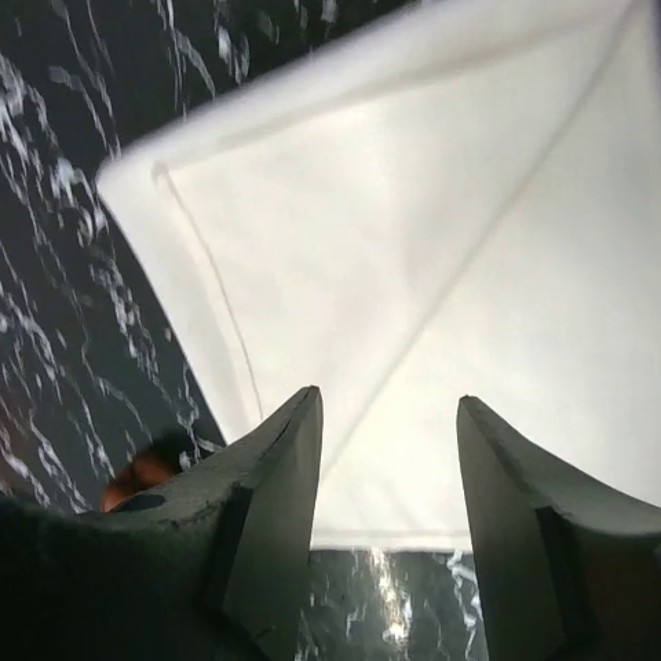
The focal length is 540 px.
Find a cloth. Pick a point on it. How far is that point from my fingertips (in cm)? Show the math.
Where the fingertips would meet: at (384, 406), depth ≈ 14.9 cm
Cloth: at (435, 214), depth ≈ 21.6 cm
Forward = object depth − fingertip depth = 21.6 − 14.9 = 6.7 cm
Right of the fingertips ≈ 2.0 cm
Down from the fingertips ≈ -6.8 cm
Distance = √(forward² + right² + down²) = √(6.7² + 2.0² + (-6.8)²) = 9.8 cm
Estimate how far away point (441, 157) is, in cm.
20.6
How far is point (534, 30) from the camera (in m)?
0.178
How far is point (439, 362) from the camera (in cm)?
24.4
